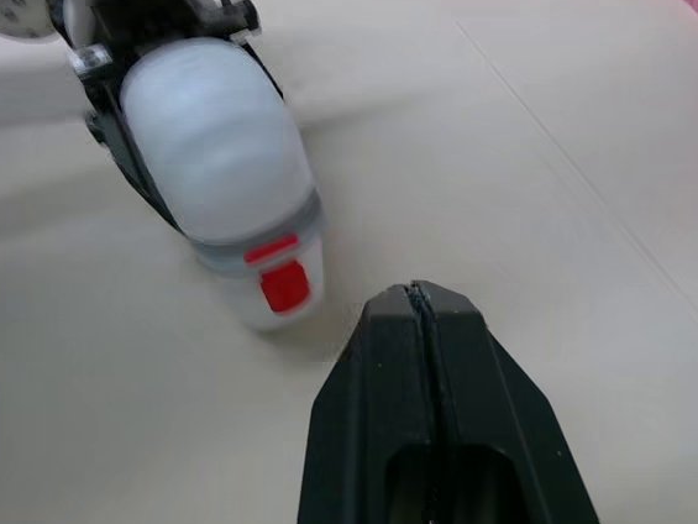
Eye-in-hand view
Input: Please give distance of the point at 629,237 from the point at 429,404. Report lengths in cm.
Output: 20.1 centimetres
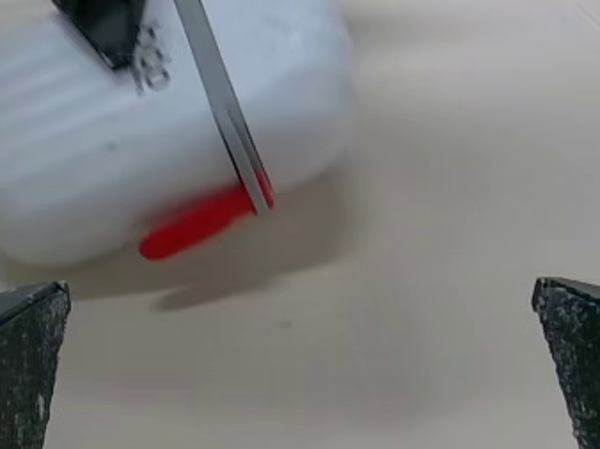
Input: Please give distance of the point at 38,377 from the point at 599,11. Report lengths in cm.
Output: 32.6 centimetres
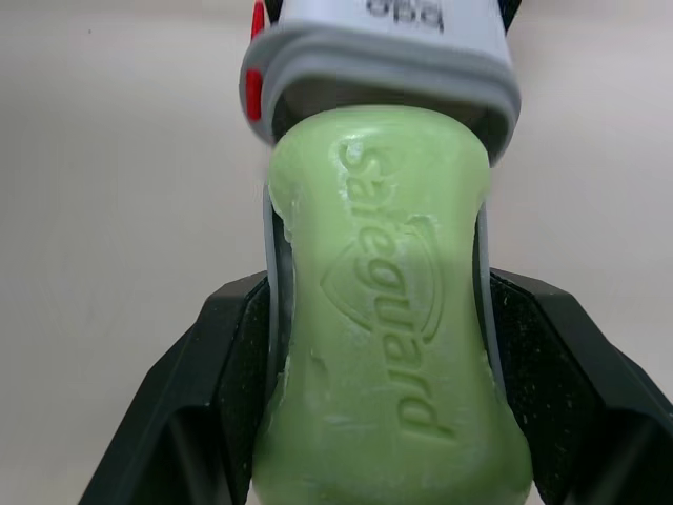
Input: Please give distance of the point at 364,445 from the point at 437,382. Report lengths in cm.
Output: 1.5 centimetres
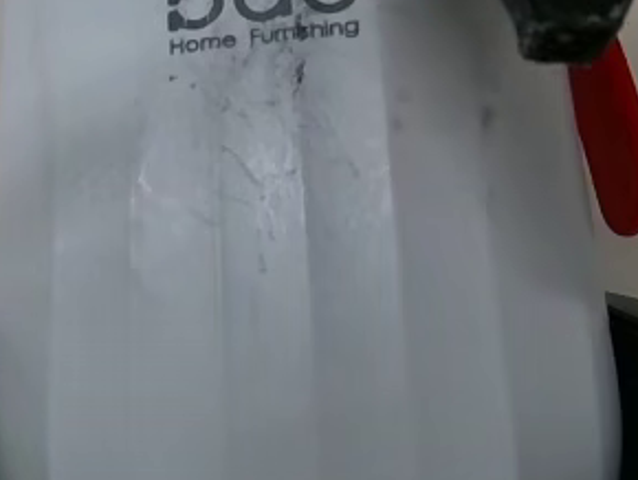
Input: Please give distance of the point at 377,7 from the point at 271,397. Report lengths in cm.
Output: 3.6 centimetres
